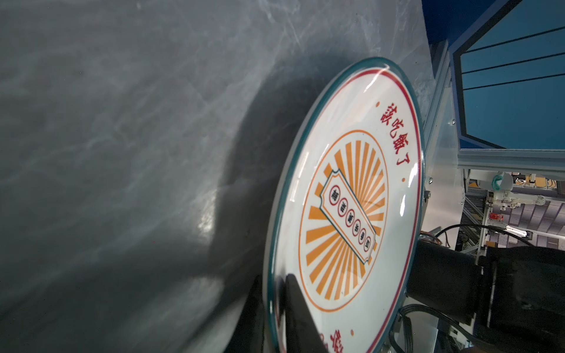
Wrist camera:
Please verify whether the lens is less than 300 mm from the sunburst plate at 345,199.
Yes
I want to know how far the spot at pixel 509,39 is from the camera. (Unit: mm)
273 mm
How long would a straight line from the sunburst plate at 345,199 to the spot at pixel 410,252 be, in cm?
13.2 cm
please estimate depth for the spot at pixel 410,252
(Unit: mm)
208 mm
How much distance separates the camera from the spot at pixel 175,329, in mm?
77 mm
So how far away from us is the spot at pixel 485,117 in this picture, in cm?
37.9 cm
